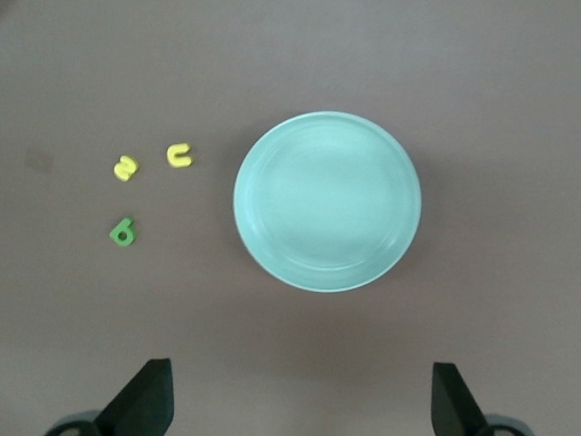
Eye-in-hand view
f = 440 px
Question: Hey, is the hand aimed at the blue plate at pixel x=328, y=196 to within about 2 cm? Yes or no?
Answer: no

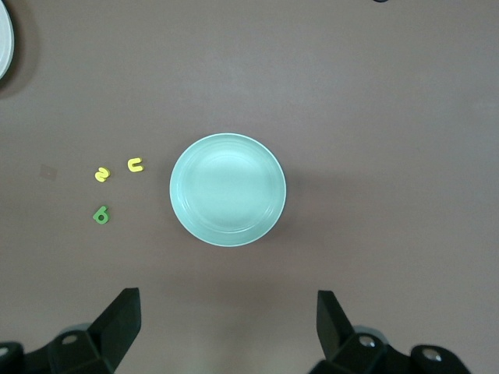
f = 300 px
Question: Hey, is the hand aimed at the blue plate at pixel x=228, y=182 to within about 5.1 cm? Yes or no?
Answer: yes

